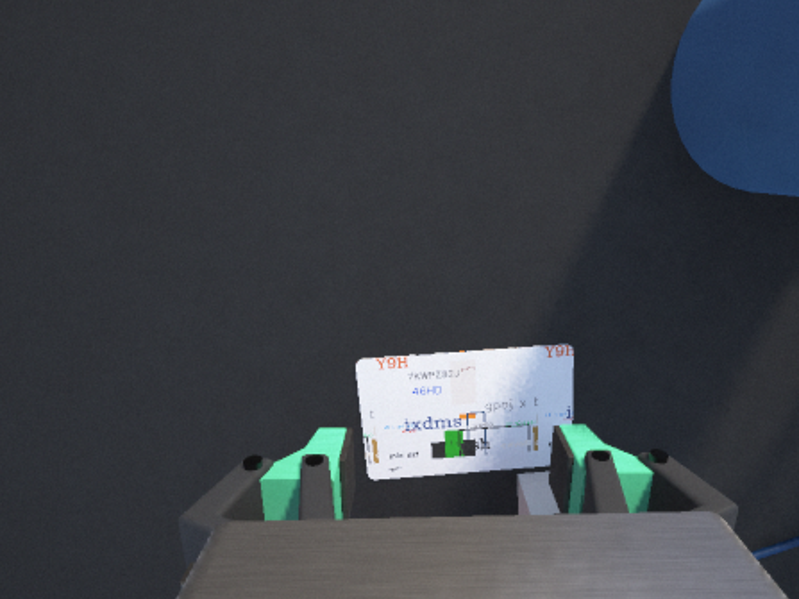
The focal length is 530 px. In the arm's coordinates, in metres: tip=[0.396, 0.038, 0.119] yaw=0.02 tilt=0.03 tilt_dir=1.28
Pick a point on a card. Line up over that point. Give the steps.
Card: at (463, 410)
Where the gripper would land: (443, 380)
Error right in the picture: about 0.008 m
Error up in the picture: about -0.013 m
Picture right, in the arm's axes = (cos(yaw), sin(yaw)) = (cos(0.02), sin(0.02)) = (1.000, 0.020)
Picture up, in the arm's axes = (-sin(yaw), cos(yaw)) = (-0.020, 1.000)
Move = error right * picture right + error up * picture up = 0.008 * (1.000, 0.020) + (-0.013) * (-0.020, 1.000) = (0.008, -0.013) m
Target = tip + move = (0.396, 0.038) + (0.008, -0.013) = (0.404, 0.025) m
Distance to move = sqrt(0.008^2 + (-0.013)^2) = 0.015 m
Already lined up (within 0.02 m)? 0.015 < 0.02, so yes
